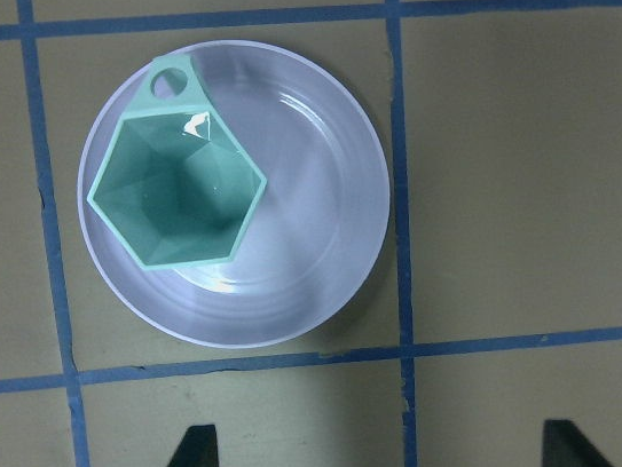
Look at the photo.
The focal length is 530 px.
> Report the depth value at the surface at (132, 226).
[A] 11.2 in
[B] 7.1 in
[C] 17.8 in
A
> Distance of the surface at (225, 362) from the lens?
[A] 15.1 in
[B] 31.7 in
A
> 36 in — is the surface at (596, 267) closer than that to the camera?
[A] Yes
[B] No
A
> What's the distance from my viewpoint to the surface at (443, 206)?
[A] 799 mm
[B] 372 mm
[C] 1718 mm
B
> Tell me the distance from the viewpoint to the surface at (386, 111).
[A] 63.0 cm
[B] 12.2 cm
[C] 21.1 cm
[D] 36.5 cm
D
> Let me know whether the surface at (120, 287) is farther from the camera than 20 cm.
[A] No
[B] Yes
B
